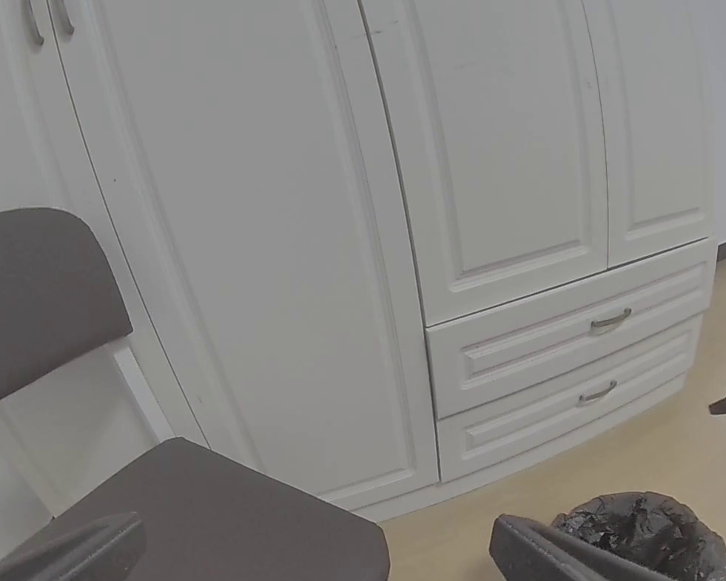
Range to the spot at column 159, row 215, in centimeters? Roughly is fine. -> 47 cm
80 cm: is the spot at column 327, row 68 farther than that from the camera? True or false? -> false
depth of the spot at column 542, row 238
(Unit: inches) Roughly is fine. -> 25 in
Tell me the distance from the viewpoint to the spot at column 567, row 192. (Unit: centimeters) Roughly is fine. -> 62 cm
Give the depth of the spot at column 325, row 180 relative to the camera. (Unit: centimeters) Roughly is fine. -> 52 cm
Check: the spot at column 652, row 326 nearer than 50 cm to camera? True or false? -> false
